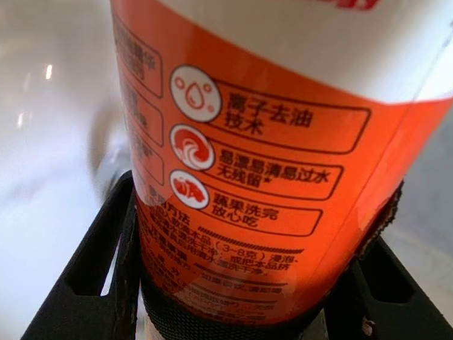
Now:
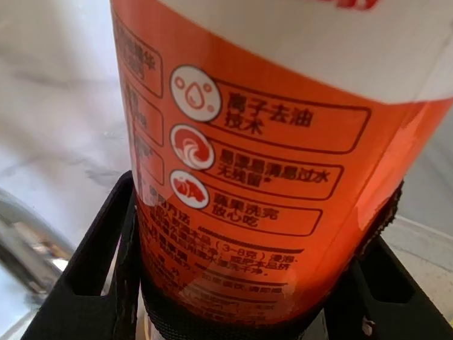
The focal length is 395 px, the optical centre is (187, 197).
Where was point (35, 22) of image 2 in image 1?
hidden
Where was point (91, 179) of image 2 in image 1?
hidden
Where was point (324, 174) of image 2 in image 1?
on the gripper
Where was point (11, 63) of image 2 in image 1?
hidden
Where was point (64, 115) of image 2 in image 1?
hidden
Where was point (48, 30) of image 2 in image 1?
hidden
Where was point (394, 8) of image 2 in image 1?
on the gripper
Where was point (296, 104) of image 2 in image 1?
on the gripper
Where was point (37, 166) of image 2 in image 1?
hidden
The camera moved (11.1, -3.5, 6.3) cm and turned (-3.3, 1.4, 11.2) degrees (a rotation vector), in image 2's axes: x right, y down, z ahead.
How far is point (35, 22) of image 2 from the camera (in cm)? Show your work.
Same point in image 1: hidden, so can't triangulate
Depth by eye ≈ 38.3 cm
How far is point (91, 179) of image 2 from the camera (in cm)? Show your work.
Same point in image 1: hidden, so can't triangulate
Depth by eye ≈ 50.2 cm
